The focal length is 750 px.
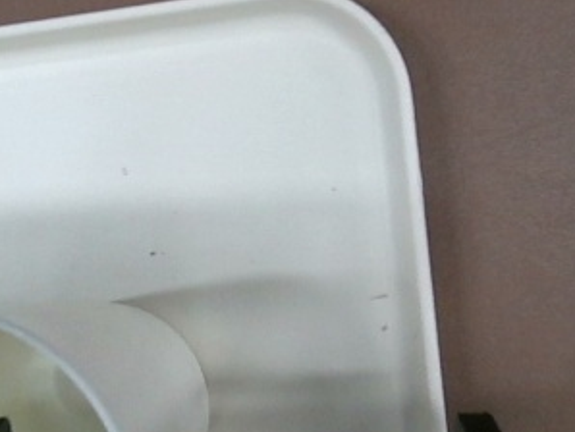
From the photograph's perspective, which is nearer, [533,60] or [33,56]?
[533,60]

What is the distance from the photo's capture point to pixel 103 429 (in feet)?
0.711

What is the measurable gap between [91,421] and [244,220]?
0.072 metres

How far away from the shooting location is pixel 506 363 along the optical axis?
0.203 metres

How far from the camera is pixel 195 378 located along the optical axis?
0.677ft

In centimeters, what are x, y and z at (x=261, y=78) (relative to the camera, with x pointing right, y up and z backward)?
(-0.7, 3.9, -20.9)

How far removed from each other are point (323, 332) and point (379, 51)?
78 millimetres

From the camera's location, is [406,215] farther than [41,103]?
No

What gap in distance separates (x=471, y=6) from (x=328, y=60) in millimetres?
42

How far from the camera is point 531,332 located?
20.2 centimetres

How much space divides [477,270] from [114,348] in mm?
98

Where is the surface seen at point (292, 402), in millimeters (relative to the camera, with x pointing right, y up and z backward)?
(1, -51, -210)

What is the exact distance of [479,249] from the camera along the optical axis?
0.204 m

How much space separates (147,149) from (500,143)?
9.9 centimetres

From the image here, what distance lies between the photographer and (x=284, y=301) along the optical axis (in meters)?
0.210

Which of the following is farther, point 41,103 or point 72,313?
point 41,103

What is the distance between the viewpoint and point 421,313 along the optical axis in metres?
0.197

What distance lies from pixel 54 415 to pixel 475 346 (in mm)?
120

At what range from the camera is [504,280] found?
0.203 m

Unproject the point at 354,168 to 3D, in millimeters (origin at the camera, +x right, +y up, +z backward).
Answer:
(18, 13, -206)

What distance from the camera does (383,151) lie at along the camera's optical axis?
204mm
